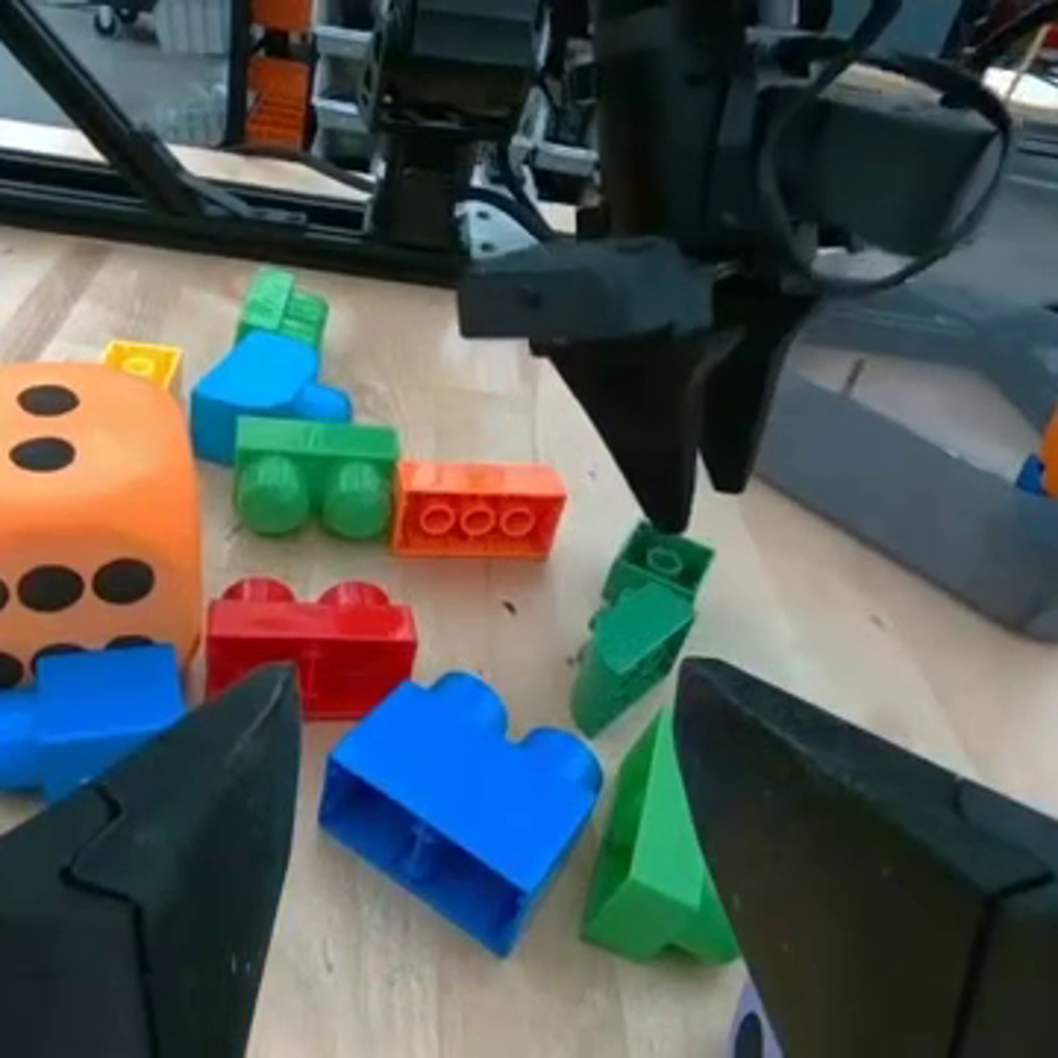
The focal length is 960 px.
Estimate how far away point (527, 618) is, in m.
0.35
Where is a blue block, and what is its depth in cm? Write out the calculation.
Position in the image: (456, 806)
Edges: (351, 735), (564, 861)
Size in pixels = sqrt((564 - 351)**2 + (861 - 735)**2) = 247 px
Actual size ~ 6.4 cm
Depth = focal length * actual size / size in pixels = 960 * 6.4 / 247 = 24.9 cm
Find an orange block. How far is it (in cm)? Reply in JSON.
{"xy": [45, 480], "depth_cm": 24.8}
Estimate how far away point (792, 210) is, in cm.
26.9
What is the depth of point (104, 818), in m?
0.07
